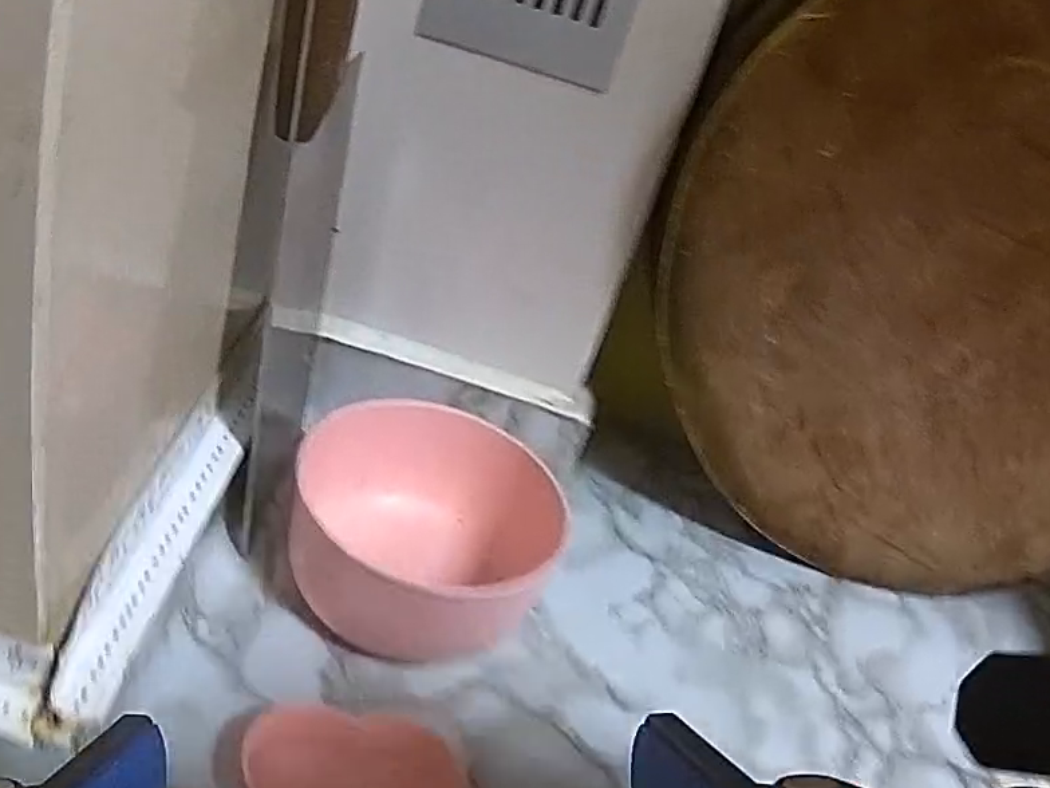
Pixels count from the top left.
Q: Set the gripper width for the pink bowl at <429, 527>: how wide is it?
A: 11.0 centimeters
